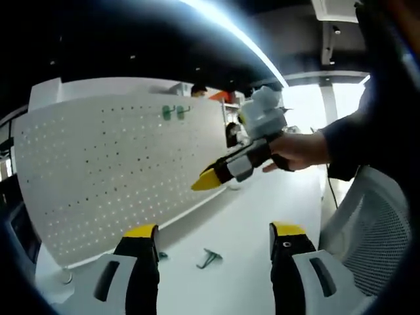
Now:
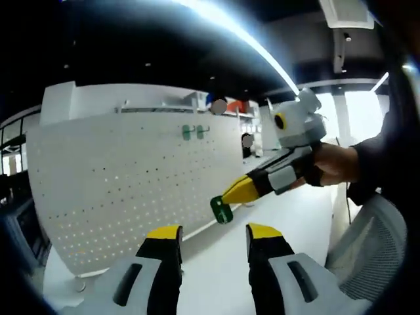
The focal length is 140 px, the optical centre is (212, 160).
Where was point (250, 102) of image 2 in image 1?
[236, 92]
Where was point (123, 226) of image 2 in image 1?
[108, 218]
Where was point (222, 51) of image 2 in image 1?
[208, 42]
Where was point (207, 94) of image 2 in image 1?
[192, 85]
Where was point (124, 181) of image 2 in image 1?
[108, 173]
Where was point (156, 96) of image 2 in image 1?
[142, 88]
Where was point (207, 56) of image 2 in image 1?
[193, 48]
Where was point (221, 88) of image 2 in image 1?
[206, 79]
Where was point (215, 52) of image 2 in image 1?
[201, 44]
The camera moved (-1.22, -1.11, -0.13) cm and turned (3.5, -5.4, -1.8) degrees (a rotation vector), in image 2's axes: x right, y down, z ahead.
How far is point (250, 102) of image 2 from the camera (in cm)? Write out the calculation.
Same point in image 1: (236, 92)
Lens distortion: too large to triangulate
Depth by eye ≈ 472.4 cm
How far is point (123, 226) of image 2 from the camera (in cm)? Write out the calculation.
Same point in image 1: (108, 218)
Lens distortion: too large to triangulate
Depth by eye ≈ 25.1 cm
